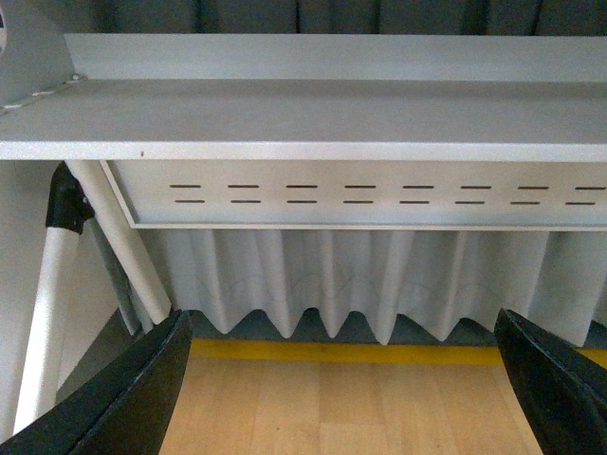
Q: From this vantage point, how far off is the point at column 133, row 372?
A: 0.075 meters
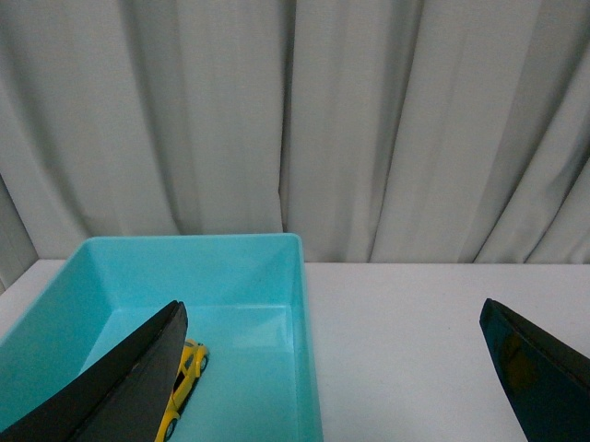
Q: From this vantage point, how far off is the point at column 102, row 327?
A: 0.413 meters
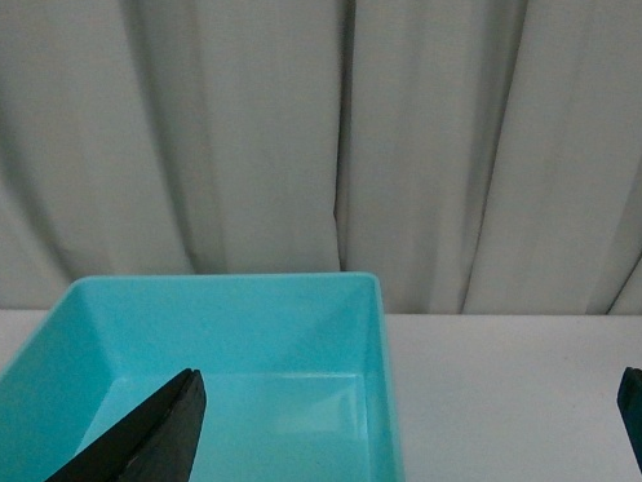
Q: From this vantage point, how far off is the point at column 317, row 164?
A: 0.430 meters
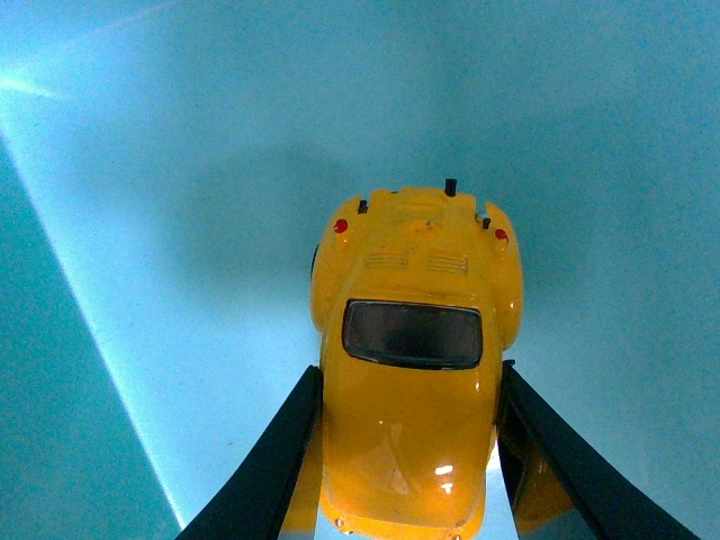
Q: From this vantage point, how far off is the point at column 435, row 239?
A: 0.088 meters
